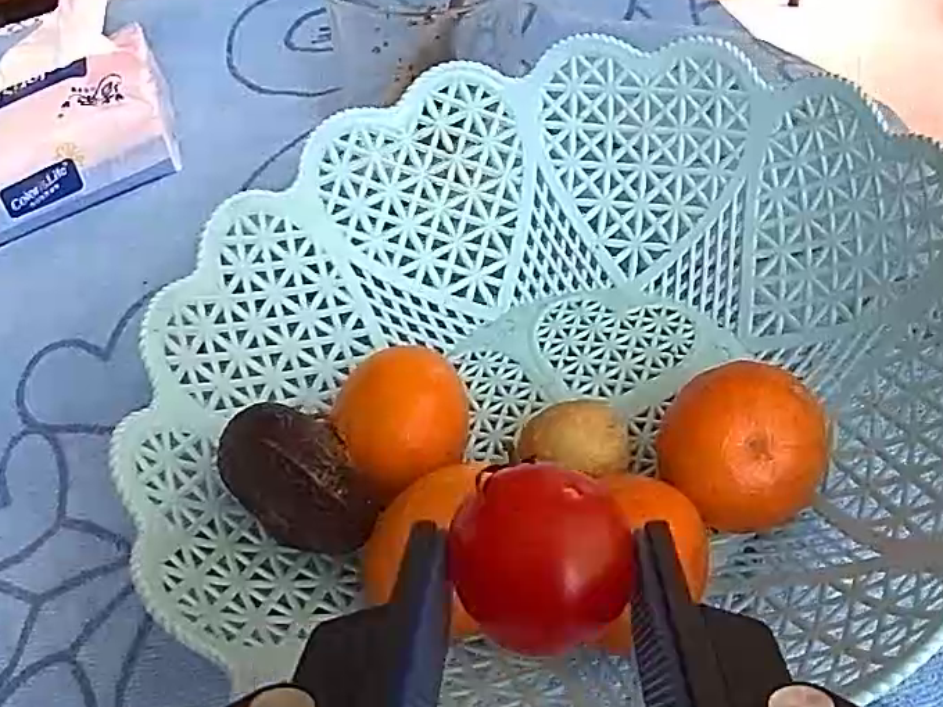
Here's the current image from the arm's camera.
- Seen from the camera, does the pale green basket at (890, 273) appear farther or closer than the red tomato at (538, 559)?
- Farther.
- Could you check if the pale green basket at (890, 273) is to the left or right of the red tomato at (538, 559) in this image?
- Right.
- In this photo, with respect to the pale green basket at (890, 273), does the dark brown fruit at (294, 473) appear left or right?
- Left.
- Along the camera's depth axis, is the red tomato at (538, 559) farther or closer than the dark brown fruit at (294, 473)?
- Closer.
- Please state whether the pale green basket at (890, 273) is down or up from the dark brown fruit at (294, 473) in the image frame.
- Up.
